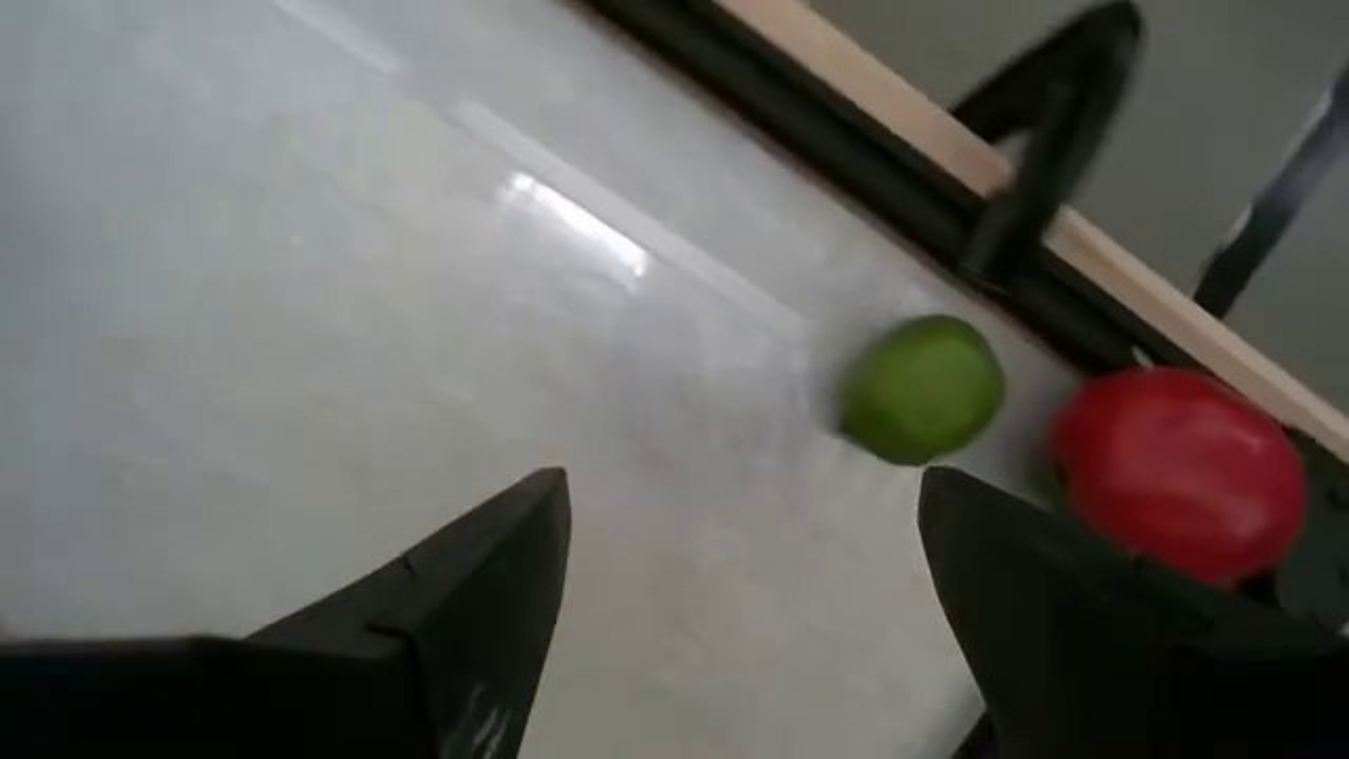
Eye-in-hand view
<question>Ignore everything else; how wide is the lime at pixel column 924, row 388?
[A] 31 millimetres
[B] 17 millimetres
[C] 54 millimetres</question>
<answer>[C]</answer>
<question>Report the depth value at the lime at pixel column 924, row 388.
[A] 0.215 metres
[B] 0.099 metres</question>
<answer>[A]</answer>
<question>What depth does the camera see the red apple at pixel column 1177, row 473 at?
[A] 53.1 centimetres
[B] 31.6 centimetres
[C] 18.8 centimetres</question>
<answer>[C]</answer>
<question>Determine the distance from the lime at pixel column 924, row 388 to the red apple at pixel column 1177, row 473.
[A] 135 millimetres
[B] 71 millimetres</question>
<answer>[B]</answer>
